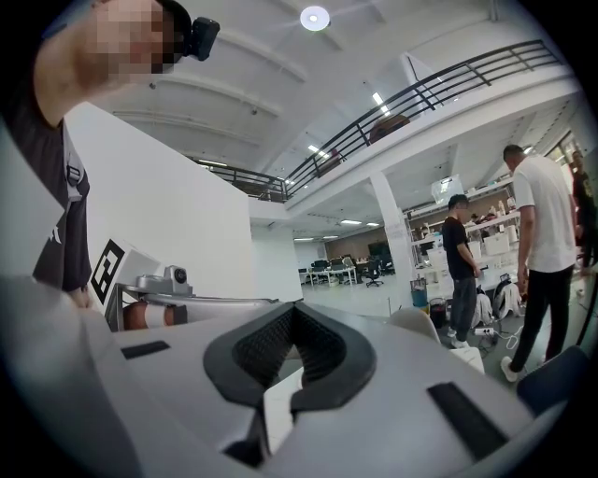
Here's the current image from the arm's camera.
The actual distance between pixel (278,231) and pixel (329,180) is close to 9.3ft.
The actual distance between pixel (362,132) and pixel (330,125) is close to 9.1ft.
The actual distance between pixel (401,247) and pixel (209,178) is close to 8.5ft.
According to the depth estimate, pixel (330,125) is 13.8ft from the camera.
